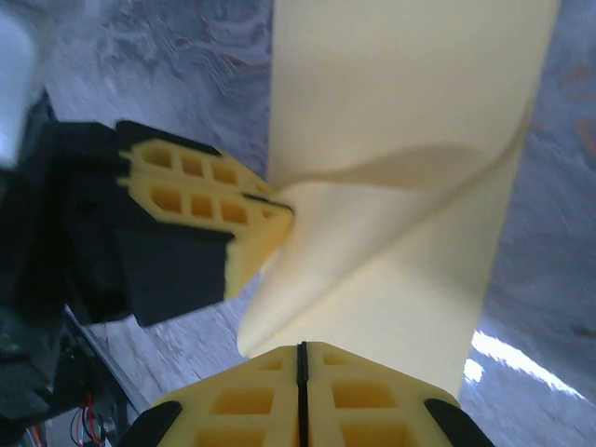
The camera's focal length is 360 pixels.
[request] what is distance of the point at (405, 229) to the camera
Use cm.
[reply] 11.8 centimeters
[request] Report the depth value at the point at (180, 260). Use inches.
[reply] 4.5 inches
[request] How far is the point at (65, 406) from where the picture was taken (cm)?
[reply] 37.5 centimeters
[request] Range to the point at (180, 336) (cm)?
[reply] 24.4 centimeters
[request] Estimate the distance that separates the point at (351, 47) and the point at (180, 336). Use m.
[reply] 0.207 meters
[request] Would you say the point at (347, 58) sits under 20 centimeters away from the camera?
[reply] yes
